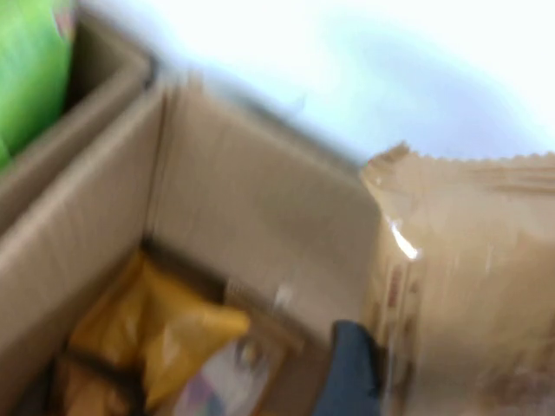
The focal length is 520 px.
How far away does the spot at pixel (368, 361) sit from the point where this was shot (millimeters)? Close to 95 mm.
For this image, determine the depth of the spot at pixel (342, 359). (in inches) Maybe 3.8 in.
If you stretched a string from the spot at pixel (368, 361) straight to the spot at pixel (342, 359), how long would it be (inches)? ~0.2 in
